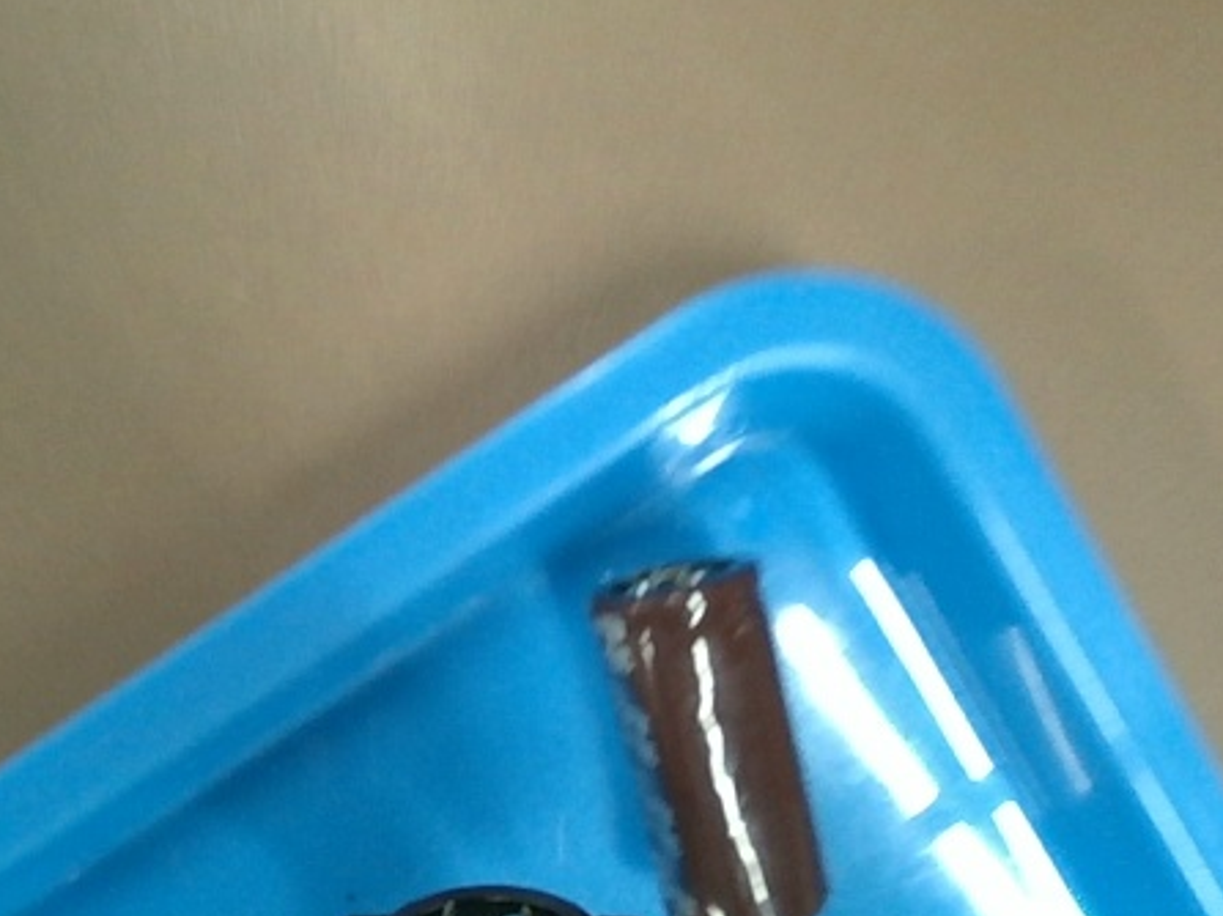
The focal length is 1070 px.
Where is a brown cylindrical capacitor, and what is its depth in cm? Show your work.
Pixel: (686, 632)
Endpoints: (642, 770), (792, 735)
Span in pixels = √((792 - 642)² + (770 - 735)²) = 154 px
Real span ≈ 2.5 cm
Distance from the camera = focal length · real span / span in pixels = 1070 · 2.5 / 154 = 17.4 cm
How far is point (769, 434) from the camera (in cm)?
18.6
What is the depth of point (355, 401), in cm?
18.5
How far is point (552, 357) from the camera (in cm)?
18.5
